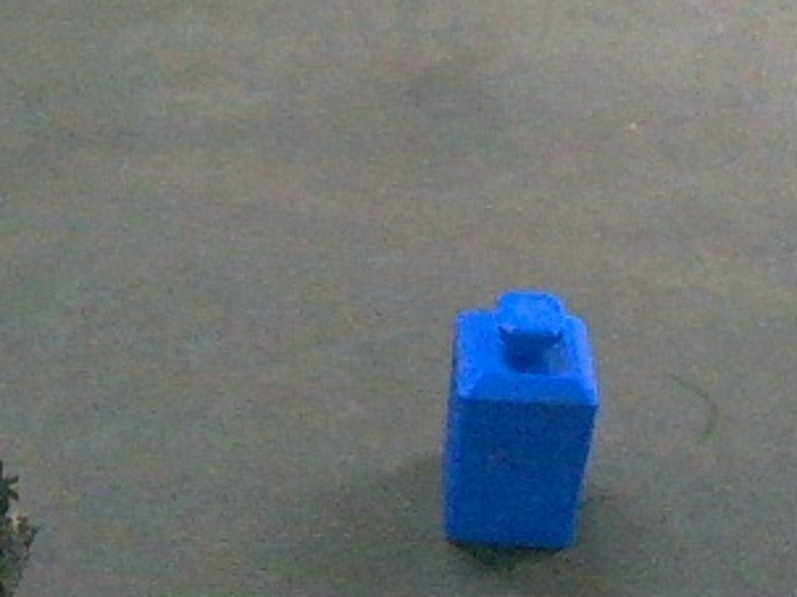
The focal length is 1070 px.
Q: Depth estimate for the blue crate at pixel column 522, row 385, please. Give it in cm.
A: 33.9 centimetres.
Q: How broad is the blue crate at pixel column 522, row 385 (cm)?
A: 4.6 centimetres.
